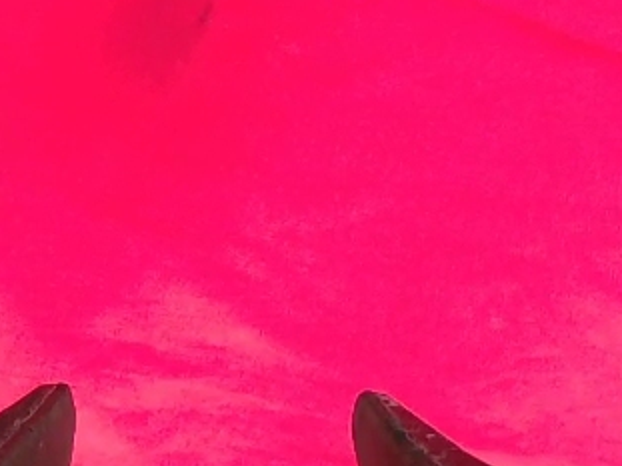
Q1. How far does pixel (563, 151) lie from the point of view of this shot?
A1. Around 9 inches.

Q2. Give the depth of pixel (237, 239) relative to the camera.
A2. Around 8 inches.

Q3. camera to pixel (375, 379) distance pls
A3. Around 10 inches.

